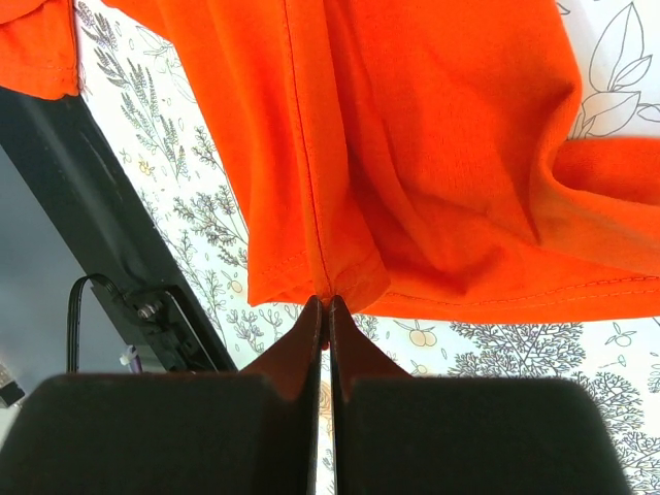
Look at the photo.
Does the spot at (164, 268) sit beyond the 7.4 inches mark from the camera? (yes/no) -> yes
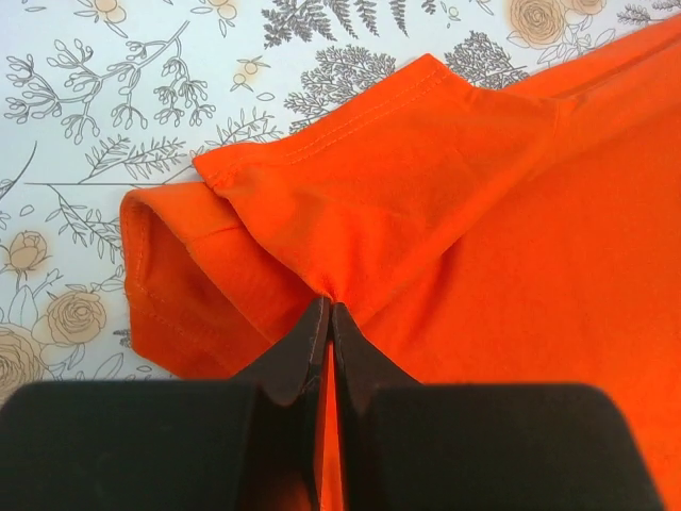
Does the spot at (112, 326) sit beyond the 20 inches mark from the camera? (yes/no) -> no
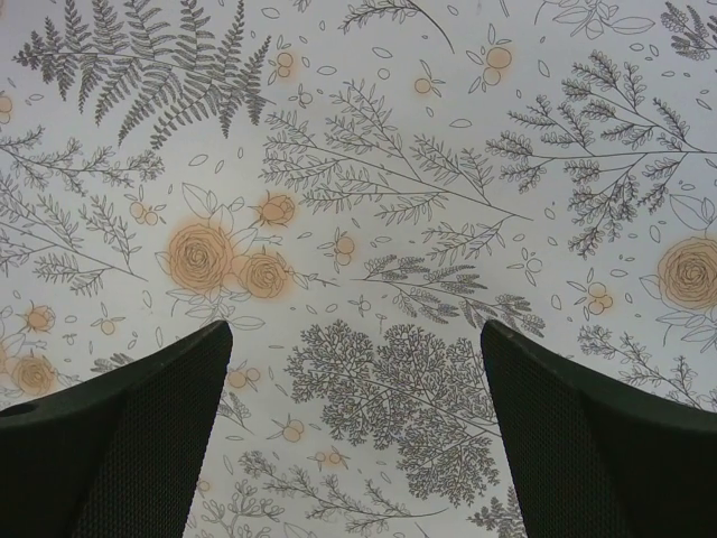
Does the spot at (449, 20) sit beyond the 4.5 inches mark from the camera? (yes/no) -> yes
